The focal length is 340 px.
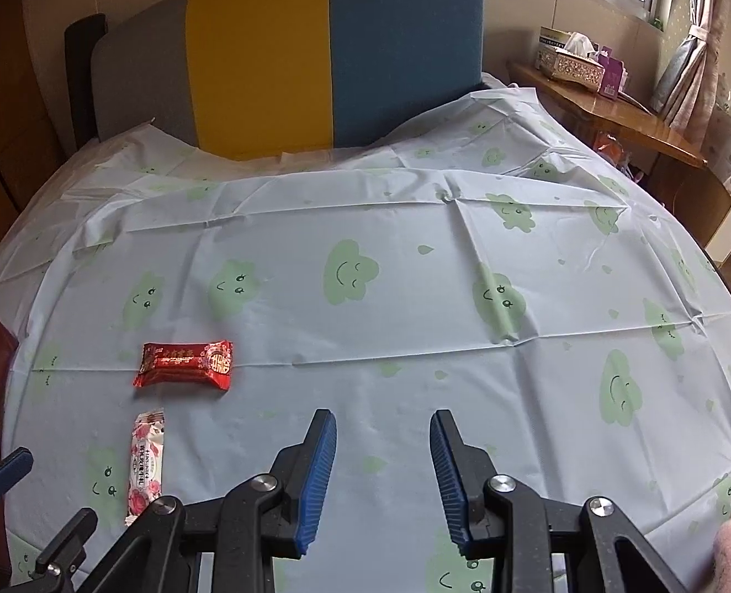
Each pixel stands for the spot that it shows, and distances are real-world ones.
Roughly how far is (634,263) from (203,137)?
0.957 metres

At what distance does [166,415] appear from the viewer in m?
0.196

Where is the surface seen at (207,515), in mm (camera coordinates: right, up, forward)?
(-37, -49, 59)

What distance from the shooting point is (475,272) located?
271 millimetres

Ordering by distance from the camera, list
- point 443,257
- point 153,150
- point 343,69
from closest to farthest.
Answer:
point 443,257 → point 153,150 → point 343,69

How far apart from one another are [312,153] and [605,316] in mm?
736

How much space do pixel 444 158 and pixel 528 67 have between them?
64.4 cm

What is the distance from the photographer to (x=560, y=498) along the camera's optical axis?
0.505 feet

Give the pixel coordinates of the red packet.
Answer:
(186,366)

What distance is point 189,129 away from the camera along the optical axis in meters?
0.750

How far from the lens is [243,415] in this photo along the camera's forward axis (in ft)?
0.653

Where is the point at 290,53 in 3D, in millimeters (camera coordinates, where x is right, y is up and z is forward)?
(-184, 588, 648)

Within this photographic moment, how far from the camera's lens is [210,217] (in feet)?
1.070

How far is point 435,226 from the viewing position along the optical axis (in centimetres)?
30.7

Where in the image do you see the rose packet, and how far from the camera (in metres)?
(144, 465), 0.159 metres

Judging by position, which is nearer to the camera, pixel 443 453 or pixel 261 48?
pixel 443 453

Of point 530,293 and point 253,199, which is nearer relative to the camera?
point 530,293

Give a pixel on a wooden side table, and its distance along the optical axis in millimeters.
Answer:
(611, 109), 615 millimeters

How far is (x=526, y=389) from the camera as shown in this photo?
0.204m

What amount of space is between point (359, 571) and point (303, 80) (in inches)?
34.96
